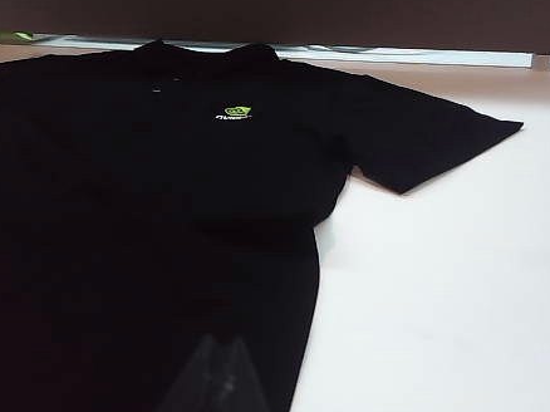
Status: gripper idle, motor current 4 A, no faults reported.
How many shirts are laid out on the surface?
One shirt
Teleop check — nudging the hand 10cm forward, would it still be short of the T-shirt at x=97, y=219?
yes
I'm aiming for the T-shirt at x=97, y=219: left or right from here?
left
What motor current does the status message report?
4 A
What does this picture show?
A black short-sleeved shirt with a small green and white logo on the chest is spread out on a white surface.
